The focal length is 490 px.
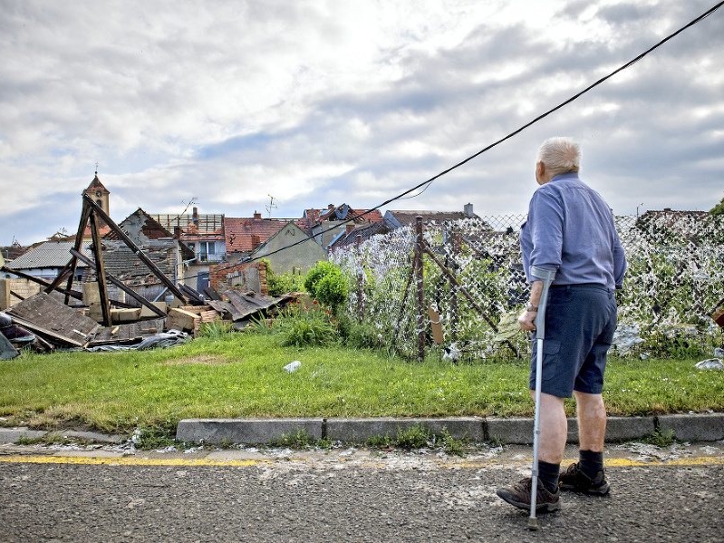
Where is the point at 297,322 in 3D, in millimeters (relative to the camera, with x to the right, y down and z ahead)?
(-1212, 954, 9209)

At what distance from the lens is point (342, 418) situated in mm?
4243

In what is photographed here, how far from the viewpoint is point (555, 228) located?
9.30ft

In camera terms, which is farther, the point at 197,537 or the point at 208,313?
the point at 208,313

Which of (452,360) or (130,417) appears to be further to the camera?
(452,360)

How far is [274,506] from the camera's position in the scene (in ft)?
9.57

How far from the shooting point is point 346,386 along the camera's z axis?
17.4ft

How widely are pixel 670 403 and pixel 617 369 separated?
1.68m

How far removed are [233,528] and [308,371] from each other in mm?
3614

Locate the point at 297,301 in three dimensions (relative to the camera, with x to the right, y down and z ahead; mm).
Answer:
(-1694, 787, 12876)

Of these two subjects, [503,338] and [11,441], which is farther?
[503,338]

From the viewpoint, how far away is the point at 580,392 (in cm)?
302

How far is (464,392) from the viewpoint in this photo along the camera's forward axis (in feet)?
15.6

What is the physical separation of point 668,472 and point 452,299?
12.1ft

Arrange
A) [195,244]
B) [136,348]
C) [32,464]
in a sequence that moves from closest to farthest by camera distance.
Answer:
[32,464]
[136,348]
[195,244]

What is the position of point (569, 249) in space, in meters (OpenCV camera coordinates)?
(1.19, -0.12, 2.87)

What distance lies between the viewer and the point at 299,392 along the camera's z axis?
199 inches

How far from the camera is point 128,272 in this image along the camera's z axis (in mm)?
24368

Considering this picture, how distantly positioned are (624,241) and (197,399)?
19.8 ft

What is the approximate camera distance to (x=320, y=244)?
174 feet

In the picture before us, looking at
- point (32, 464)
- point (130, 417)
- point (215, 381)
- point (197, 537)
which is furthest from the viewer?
point (215, 381)

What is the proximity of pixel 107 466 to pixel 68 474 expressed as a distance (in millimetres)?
261

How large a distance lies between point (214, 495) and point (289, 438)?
1054mm
